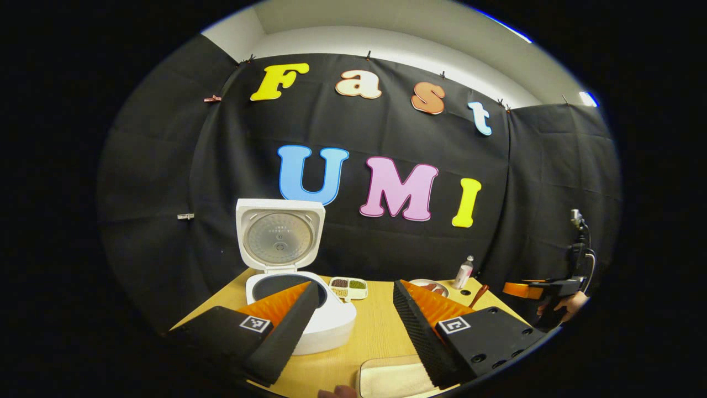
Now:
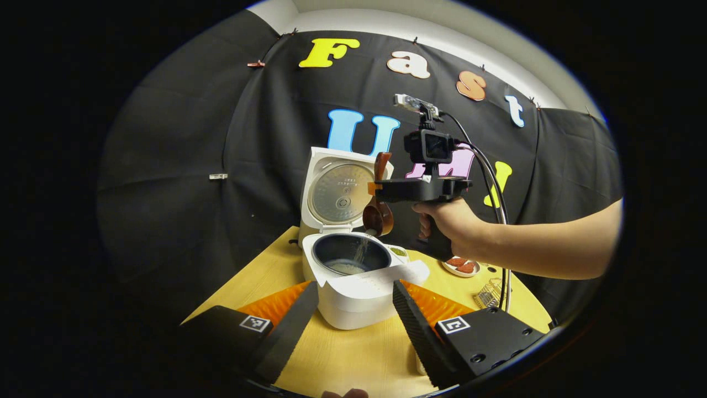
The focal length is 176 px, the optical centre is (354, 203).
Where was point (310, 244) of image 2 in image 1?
[251, 285]
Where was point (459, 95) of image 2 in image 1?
[415, 111]
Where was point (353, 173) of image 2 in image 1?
[282, 220]
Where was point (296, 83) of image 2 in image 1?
[248, 119]
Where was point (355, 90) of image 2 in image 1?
[302, 123]
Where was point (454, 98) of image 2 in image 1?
[408, 115]
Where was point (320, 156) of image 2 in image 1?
[244, 209]
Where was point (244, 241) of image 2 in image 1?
[218, 276]
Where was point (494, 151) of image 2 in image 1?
[458, 168]
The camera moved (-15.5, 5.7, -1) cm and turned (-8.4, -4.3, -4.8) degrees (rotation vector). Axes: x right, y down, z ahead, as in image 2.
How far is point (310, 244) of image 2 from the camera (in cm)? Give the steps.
In image 1: (251, 285)
Lens distortion: too large to triangulate
Depth by eye ≈ 46.8 cm
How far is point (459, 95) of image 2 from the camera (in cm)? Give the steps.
In image 1: (415, 111)
Lens distortion: too large to triangulate
Depth by eye ≈ 64.3 cm
